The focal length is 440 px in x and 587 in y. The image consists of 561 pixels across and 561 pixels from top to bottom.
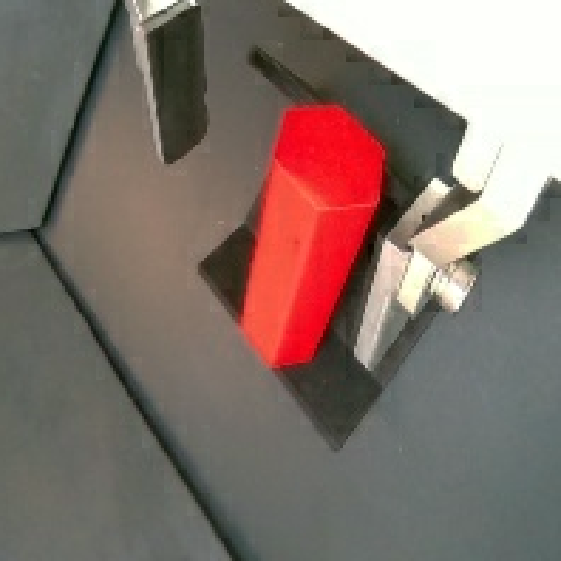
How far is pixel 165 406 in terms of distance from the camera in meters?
0.345

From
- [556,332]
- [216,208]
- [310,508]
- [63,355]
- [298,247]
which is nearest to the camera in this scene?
[298,247]

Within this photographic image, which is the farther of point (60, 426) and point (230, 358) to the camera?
point (60, 426)

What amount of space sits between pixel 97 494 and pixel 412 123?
28.9 centimetres

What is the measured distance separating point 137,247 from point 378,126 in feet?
0.647

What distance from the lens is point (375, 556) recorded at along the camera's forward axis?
0.275 metres

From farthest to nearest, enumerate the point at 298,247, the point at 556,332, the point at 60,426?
the point at 60,426
the point at 556,332
the point at 298,247

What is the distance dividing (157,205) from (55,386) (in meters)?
0.142

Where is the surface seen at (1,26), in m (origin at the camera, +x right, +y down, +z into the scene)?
(-0.213, -0.146, 0.327)

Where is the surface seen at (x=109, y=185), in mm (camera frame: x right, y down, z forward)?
(-142, -59, 359)

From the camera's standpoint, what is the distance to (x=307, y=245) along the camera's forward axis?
0.186m

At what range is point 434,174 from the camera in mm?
250

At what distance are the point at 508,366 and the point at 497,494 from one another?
0.053m

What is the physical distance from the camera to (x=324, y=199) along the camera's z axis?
174mm

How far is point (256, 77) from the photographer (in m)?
0.294

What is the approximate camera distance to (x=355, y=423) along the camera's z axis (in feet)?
0.817

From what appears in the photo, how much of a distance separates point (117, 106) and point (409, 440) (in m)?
0.285

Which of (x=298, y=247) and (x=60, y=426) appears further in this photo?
(x=60, y=426)

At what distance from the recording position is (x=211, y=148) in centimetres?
31.3

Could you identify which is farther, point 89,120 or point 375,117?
point 89,120

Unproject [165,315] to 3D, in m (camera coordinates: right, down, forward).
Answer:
(-0.090, 0.021, 0.340)

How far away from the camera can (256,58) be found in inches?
8.39

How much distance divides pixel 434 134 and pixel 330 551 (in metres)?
0.204
